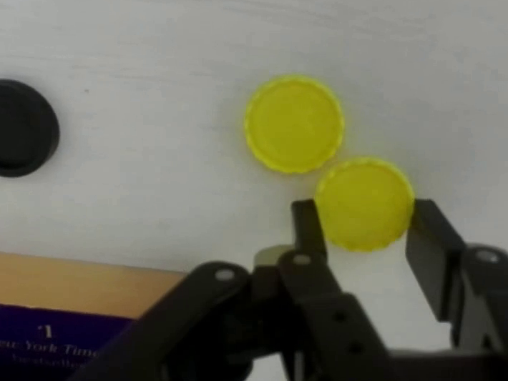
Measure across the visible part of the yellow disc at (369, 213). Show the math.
Real span ≈ 3.0 cm
Edges: (353, 158), (380, 249)
Span in the image = √((380 - 353)² + (249 - 158)²) = 95 px
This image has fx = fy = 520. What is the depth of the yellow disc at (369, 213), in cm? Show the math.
Depth = focal length × real span / span in the image = 520 × 3.0 / 95 = 16.4 cm
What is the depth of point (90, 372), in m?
0.089
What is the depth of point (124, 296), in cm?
17.8
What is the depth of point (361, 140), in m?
0.168
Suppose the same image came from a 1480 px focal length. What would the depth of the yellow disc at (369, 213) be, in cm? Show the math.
Depth = focal length × real span / span in the image = 1480 × 3.0 / 95 = 46.7 cm
